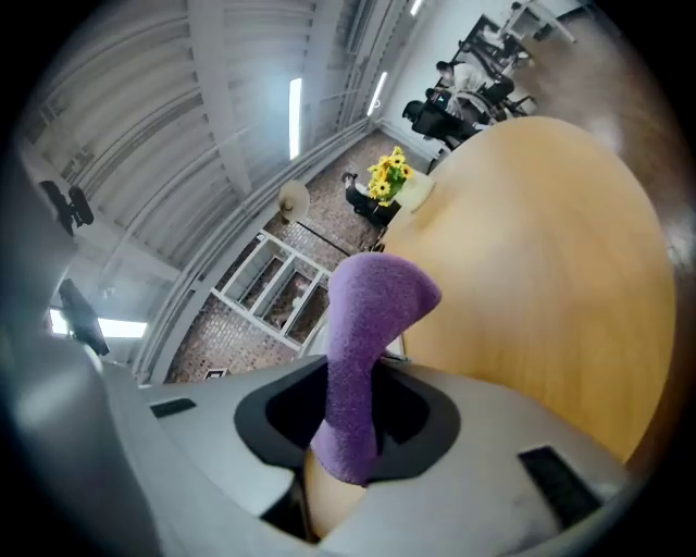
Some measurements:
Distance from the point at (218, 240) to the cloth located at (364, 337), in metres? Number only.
2.81
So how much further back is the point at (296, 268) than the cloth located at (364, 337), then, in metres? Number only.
2.52
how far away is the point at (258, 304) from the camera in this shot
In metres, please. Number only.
1.73
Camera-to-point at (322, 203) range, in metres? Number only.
3.13
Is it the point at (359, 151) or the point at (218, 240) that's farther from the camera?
point at (359, 151)
